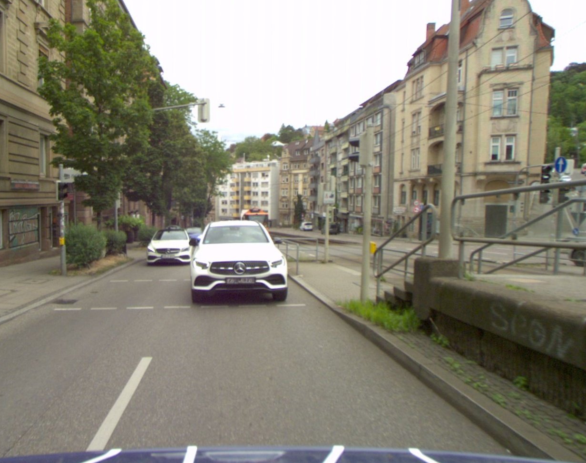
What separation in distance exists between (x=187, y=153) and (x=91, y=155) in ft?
45.3

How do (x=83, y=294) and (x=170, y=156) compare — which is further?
(x=170, y=156)

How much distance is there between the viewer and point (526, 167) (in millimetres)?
39612

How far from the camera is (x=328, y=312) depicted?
7910 mm

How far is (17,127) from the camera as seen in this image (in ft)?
44.8

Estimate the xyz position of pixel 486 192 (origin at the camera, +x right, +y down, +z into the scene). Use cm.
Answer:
(1525, -323, 4102)

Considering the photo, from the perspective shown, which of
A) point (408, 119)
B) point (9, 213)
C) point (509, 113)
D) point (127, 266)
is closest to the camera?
point (9, 213)

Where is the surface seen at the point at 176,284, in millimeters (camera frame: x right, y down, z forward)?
(-3331, 1494, 11672)

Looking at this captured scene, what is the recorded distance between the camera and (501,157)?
3987cm

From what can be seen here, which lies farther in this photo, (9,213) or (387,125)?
(387,125)

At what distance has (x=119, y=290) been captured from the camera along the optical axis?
1049 centimetres

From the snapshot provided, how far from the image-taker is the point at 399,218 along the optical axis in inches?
2215

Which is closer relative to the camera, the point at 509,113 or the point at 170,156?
the point at 170,156

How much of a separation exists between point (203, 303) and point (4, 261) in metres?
8.69

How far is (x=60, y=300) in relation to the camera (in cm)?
877

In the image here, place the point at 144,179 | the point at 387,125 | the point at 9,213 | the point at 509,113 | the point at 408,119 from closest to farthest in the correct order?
the point at 9,213 < the point at 144,179 < the point at 509,113 < the point at 408,119 < the point at 387,125

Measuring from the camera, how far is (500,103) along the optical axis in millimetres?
39544

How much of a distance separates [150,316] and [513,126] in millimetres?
38385

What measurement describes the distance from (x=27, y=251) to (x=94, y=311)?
8.73m

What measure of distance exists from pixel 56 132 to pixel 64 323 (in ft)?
43.8

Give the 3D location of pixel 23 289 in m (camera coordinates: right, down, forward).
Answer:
(-6.82, 1.46, 9.67)

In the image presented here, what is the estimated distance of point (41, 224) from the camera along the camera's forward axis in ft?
52.9

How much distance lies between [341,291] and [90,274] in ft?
24.2
